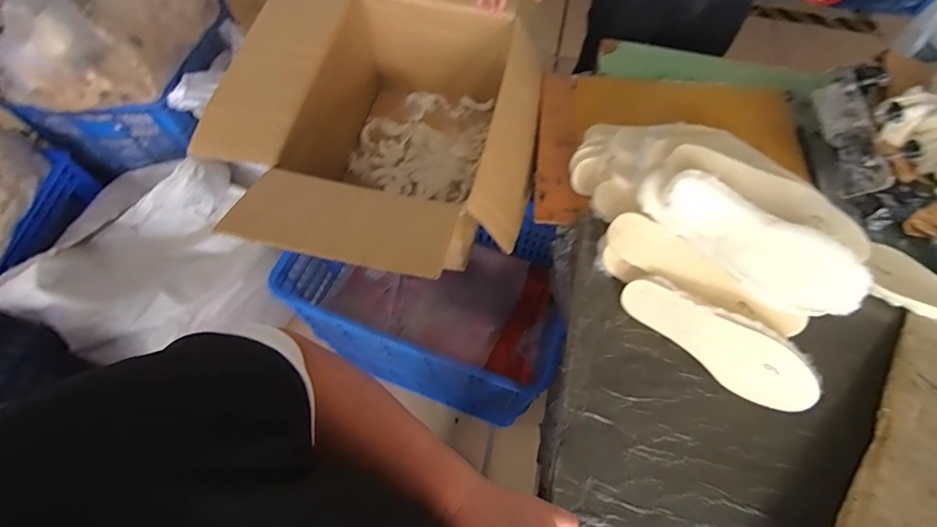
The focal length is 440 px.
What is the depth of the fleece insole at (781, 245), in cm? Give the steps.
Endpoints: (664, 194), (866, 296)
Real span ≈ 29.7 cm
Span in pixels = sqrt((866 - 664)^2 + (296 - 194)^2) = 226 px
Distance from the camera = focal length * real span / span in pixels = 440 * 29.7 / 226 = 57.8 cm
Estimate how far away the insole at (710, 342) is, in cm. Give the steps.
Endpoints: (624, 286), (818, 401)
Real span ≈ 30.8 cm
Span in pixels = sqrt((818 - 624)^2 + (401 - 286)^2) = 226 px
Distance from the camera = focal length * real span / span in pixels = 440 * 30.8 / 226 = 60.0 cm
